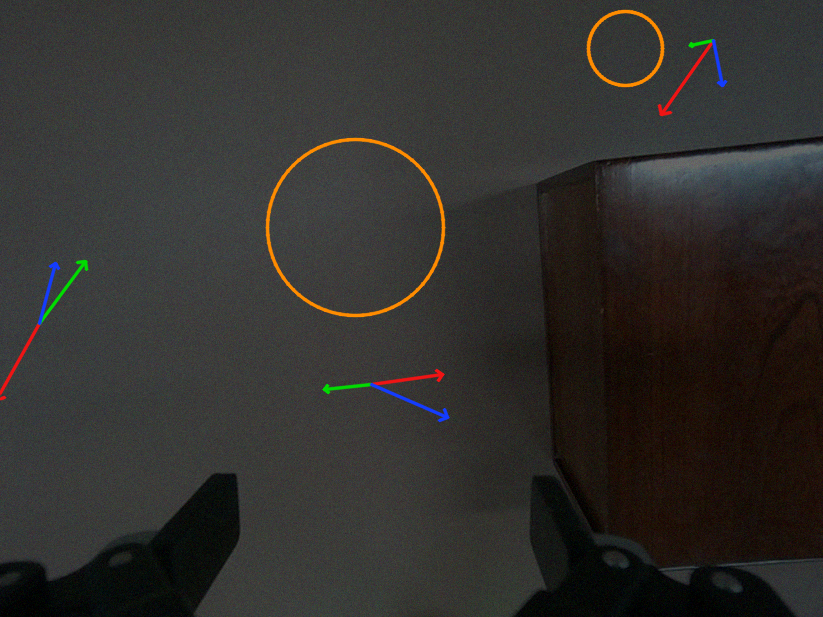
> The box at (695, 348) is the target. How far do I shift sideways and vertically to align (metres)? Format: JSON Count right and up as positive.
{"right_m": 0.227, "up_m": 0.016}
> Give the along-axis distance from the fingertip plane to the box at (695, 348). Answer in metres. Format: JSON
{"estimate_m": 0.223}
